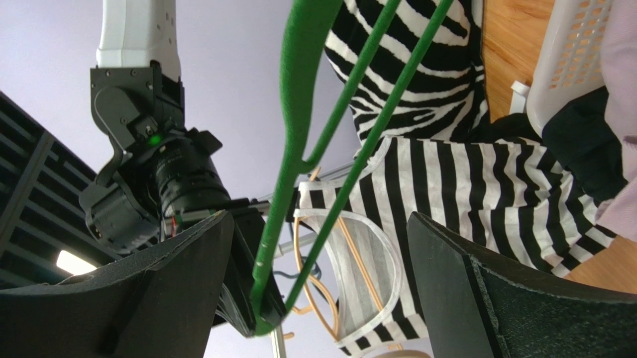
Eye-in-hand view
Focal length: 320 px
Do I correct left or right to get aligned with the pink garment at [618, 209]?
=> Right.
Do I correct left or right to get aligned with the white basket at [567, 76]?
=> Right.
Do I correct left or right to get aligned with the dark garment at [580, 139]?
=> Right.
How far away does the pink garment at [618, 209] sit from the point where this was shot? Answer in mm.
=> Approximately 246 millimetres.
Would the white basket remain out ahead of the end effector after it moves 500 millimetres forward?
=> Nope.
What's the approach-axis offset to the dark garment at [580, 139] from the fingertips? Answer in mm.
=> Approximately 182 millimetres.
